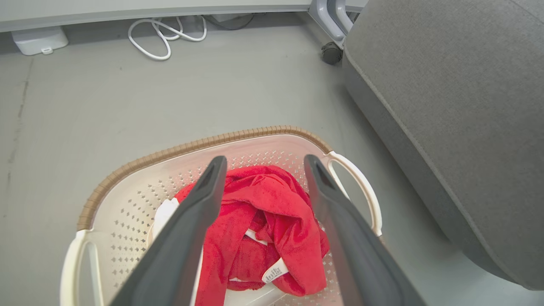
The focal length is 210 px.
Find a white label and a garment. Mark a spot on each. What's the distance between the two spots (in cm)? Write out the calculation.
White label: pixel (276, 270), depth ≈ 22.9 cm
Garment: pixel (265, 203), depth ≈ 24.4 cm
Difference across the image ≈ 7.3 cm
Depth difference = 24.4 − 22.9 = 1.5 cm
Distance = √(difference across the image² + depth difference²) = √(7.3² + 1.5²) = 7.5 cm
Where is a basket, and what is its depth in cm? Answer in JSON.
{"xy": [146, 182], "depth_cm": 24.2}
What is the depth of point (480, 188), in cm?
29.2
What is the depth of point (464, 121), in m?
0.295
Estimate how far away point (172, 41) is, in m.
0.534
